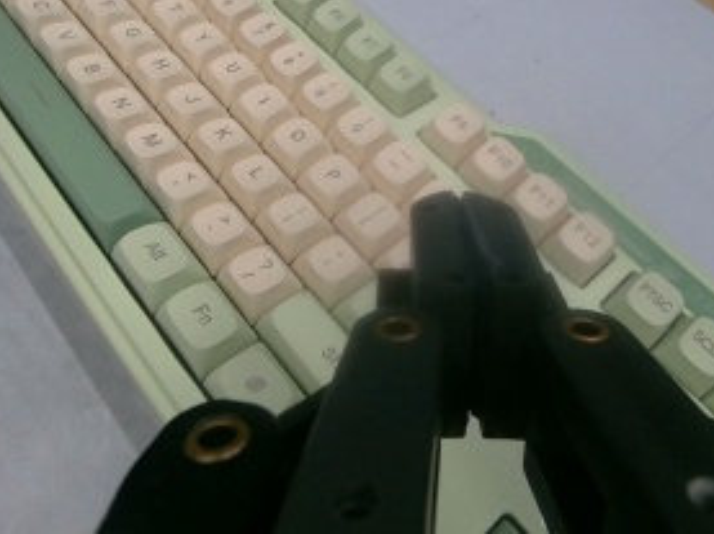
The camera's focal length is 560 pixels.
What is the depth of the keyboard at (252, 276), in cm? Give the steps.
True size ≈ 14.1 cm
Opposite edges: (153, 405), (422, 59)
Size in pixels = √((422 − 153)² + (405 − 59)²) = 438 px
Distance from the camera = focal length × true size / size in pixels = 560 × 14.1 / 438 = 18.0 cm
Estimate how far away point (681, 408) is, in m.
0.06
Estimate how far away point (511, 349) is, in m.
0.08
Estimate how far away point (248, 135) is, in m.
0.18
